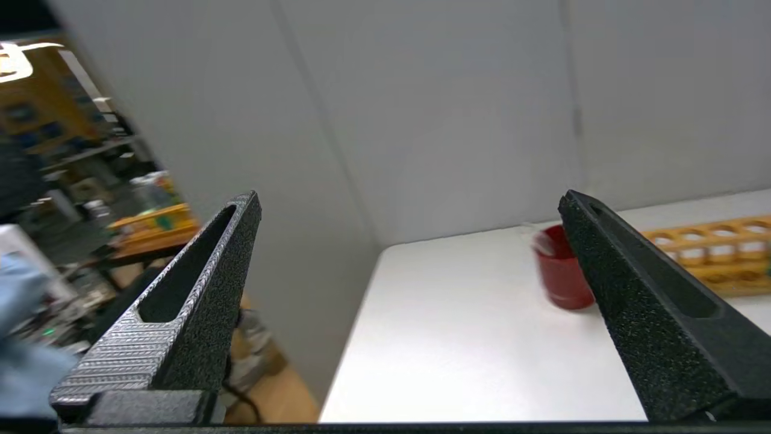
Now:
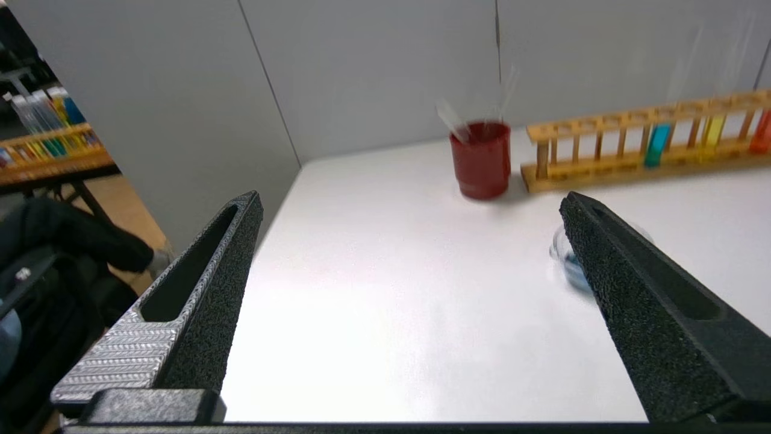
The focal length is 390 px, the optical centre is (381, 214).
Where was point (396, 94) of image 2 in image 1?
[471, 185]
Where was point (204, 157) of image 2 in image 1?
[289, 243]
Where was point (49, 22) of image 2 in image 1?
[166, 141]
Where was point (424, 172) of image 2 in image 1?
[505, 267]
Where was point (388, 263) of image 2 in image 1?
[474, 384]
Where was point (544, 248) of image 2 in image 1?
hidden
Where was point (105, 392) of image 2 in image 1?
on the gripper
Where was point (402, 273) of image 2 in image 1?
[490, 399]
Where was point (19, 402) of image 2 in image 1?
out of view
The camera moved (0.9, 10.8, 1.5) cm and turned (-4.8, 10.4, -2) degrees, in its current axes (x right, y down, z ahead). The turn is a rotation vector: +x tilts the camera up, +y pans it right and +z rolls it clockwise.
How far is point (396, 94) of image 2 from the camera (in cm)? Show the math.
Match in image 1: (471, 185)
Lens distortion: small
Corrected for the turn = (471, 185) rotated by (4.8, -10.4, 2) degrees = (401, 155)
Disparity in y = 155 − 94 = 61 px
Pixels from centre = 155 − 214 = -59 px
Depth = (focal length × move down − pixels from centre × move ahead) ÷ disparity = (390 × 10.8 − (-59) × 1.5) ÷ 61 = (4212 − (-88.5)) ÷ 61 = 4300.5 ÷ 61 = 70.5 cm
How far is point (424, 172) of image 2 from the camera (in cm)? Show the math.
Match in image 1: (505, 267)
Lens distortion: small
Corrected for the turn = (505, 267) rotated by (4.8, -10.4, 2) degrees = (429, 235)
Disparity in y = 235 − 172 = 63 px
Pixels from centre = 235 − 214 = 21 px
Depth = (focal length × move down − pixels from centre × move ahead) ÷ disparity = (390 × 10.8 − 21 × 1.5) ÷ 63 = (4212 − 31.5) ÷ 63 = 4180.5 ÷ 63 = 66.4 cm
